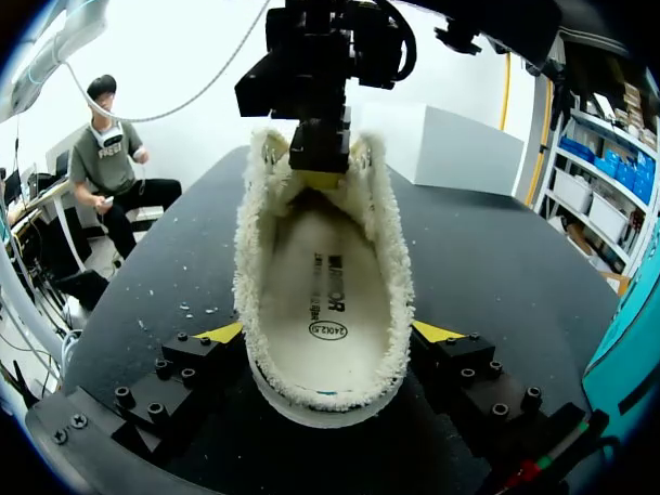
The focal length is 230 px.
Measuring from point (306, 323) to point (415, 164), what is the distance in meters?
0.345

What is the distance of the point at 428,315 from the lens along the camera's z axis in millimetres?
140

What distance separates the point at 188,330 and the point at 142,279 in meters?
0.080

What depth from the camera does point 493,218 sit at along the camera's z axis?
0.946 feet

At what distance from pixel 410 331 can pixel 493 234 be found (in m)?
0.251

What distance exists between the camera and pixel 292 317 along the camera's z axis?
103mm

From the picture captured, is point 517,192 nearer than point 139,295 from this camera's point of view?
No

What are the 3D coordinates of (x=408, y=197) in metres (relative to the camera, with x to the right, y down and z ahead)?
(0.112, -0.072, 0.312)

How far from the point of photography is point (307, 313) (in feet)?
0.353

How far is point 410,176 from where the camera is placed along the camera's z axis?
0.377 metres

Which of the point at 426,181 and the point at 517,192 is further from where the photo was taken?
the point at 517,192

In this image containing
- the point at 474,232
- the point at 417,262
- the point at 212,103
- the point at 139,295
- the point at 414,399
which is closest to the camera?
the point at 414,399

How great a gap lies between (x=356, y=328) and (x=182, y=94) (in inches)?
66.89

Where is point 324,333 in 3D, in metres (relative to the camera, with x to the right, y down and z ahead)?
(-0.002, 0.038, 0.098)

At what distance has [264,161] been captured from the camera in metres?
0.103

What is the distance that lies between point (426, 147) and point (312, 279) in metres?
0.321

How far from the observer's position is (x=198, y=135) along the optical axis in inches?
47.83

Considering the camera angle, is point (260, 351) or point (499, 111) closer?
point (260, 351)

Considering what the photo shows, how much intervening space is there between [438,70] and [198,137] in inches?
66.66

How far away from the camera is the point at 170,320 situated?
0.391ft

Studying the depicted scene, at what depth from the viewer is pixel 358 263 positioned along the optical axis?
0.462ft

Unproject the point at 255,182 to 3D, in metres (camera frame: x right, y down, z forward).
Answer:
(-0.034, -0.030, 0.098)

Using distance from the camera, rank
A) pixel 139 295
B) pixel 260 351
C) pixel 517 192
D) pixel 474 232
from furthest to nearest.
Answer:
pixel 517 192
pixel 474 232
pixel 139 295
pixel 260 351
